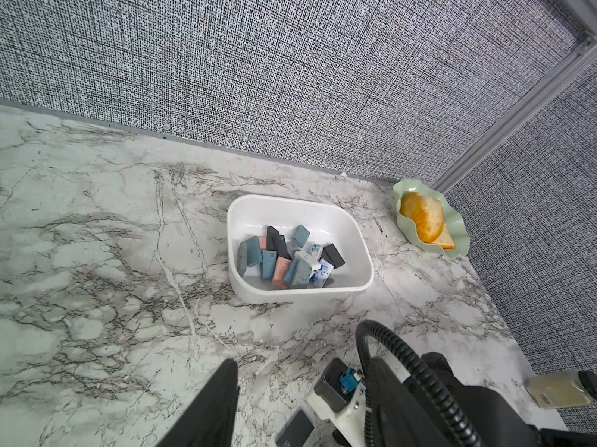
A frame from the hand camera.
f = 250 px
Can you tell how far the point at 13,141 is from the camera in millimeters?
Answer:
It's 361 millimetres away.
I'd like the distance from the camera to the point at 390,33. Report lengths in millimeters.
Answer:
Estimated at 475 millimetres.
Estimate the camera's range to the point at 279,388. Report lengths in millimeters.
Answer:
Around 321 millimetres.
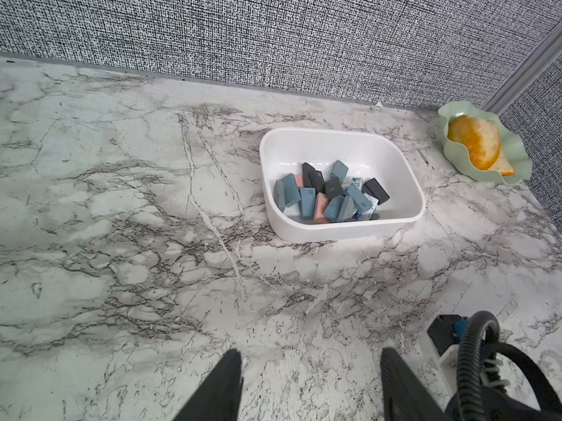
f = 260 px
Can you tell how far the point at 541,256 is from the camera in millimeters?
Answer:
It's 459 millimetres away.
I'd like the distance from the camera to the point at 434,402. Report lengths in millimeters.
Answer:
Estimated at 64 millimetres.
Estimate the camera's range to the point at 481,269. Report lengths in millimeters.
Answer:
Around 409 millimetres.
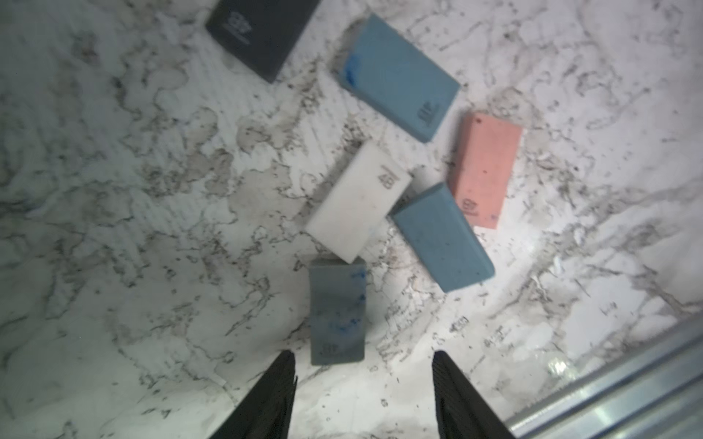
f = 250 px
Can you tell how far the point at 189,90 is from the camera in millimeters?
Answer:
It's 92 millimetres away.
I'd like the distance from the camera to the point at 449,393. Report lengths in millimeters.
Answer:
Estimated at 75 millimetres.
Estimate the camera's range to the point at 230,90. Report lengths in millimeters.
Answer:
Around 94 millimetres.
